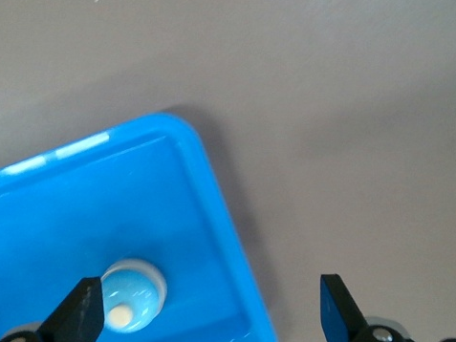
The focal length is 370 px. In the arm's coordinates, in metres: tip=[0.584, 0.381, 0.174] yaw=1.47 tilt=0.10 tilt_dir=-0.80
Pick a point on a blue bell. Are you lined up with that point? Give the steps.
Blue bell: at (131, 297)
Spot straight below the gripper: (234, 176)
Offset right in the picture: about -0.089 m
Offset up in the picture: about -0.100 m
Picture right, in the arm's axes = (cos(yaw), sin(yaw)) = (cos(1.47), sin(1.47)) = (0.101, 0.995)
Picture up, in the arm's axes = (-sin(yaw), cos(yaw)) = (-0.995, 0.101)
Move = offset right * picture right + offset up * picture up = -0.089 * (0.101, 0.995) + (-0.100) * (-0.995, 0.101) = (0.091, -0.099) m
Goal = tip + move = (0.584, 0.381) + (0.091, -0.099) = (0.675, 0.282) m
Distance to move = sqrt(0.091^2 + (-0.099)^2) = 0.134 m
Lined up (within 0.02 m)? 0.134 >= 0.02, so no
